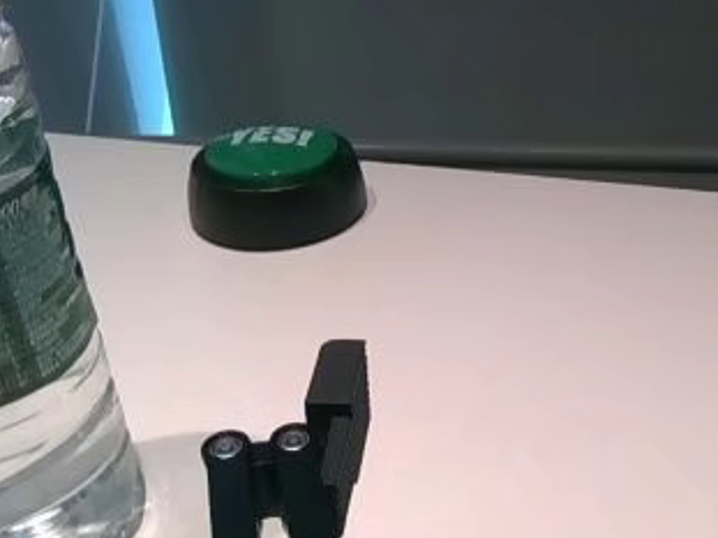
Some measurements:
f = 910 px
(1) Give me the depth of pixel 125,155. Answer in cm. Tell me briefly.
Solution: The distance between the lens and pixel 125,155 is 54.8 cm.
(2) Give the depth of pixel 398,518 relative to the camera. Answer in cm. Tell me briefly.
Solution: Pixel 398,518 has a depth from the camera of 28.5 cm.
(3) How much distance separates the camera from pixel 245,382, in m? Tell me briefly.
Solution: The distance between the lens and pixel 245,382 is 0.353 m.
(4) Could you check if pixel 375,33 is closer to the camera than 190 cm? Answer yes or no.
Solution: Yes
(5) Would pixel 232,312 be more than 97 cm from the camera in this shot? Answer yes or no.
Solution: No
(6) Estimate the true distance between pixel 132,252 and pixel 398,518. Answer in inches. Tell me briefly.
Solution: distance from pixel 132,252 to pixel 398,518 is roughly 8.5 in
